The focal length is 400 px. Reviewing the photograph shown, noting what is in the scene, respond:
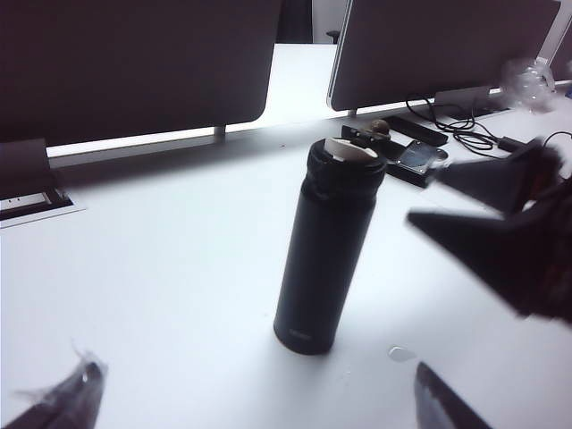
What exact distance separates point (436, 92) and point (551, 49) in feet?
2.556

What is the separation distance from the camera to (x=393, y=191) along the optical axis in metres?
0.721

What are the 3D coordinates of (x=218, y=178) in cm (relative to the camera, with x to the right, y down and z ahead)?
(-12.2, -6.1, 65.9)

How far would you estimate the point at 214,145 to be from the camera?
0.764 metres

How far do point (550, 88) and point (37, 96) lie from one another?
153.9 cm

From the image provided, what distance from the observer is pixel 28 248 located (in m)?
0.457

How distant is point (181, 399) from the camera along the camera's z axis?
0.336 m

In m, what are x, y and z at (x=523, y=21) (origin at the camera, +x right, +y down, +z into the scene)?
(0.701, -0.594, 1.241)

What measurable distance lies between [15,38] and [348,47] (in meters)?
0.627

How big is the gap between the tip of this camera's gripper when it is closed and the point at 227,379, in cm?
28.8

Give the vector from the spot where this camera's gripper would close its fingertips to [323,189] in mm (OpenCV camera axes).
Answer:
(31, -57, 205)

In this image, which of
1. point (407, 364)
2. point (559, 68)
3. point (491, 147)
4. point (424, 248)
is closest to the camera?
point (407, 364)

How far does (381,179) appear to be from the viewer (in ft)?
1.000

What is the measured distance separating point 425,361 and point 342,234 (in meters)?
0.186

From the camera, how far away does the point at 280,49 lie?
63.07 inches

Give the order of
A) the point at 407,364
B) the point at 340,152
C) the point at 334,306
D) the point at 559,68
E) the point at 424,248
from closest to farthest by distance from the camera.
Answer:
the point at 340,152 < the point at 334,306 < the point at 407,364 < the point at 424,248 < the point at 559,68

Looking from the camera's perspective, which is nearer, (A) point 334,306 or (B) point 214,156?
(A) point 334,306

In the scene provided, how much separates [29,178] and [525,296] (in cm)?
60.7

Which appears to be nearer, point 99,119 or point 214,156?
point 99,119

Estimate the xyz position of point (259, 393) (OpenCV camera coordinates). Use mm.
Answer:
(-29, 154, 351)

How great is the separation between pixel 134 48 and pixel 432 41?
76.4 cm

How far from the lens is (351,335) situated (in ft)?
1.392

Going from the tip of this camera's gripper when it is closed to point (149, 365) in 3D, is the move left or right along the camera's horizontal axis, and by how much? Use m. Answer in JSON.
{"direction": "left", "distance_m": 0.117}

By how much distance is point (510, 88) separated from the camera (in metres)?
1.408

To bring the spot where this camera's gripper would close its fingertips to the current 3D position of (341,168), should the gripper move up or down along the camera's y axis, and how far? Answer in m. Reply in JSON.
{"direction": "up", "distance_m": 0.071}

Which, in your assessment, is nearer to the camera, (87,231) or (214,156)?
(87,231)

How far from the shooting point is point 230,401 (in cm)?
34.1
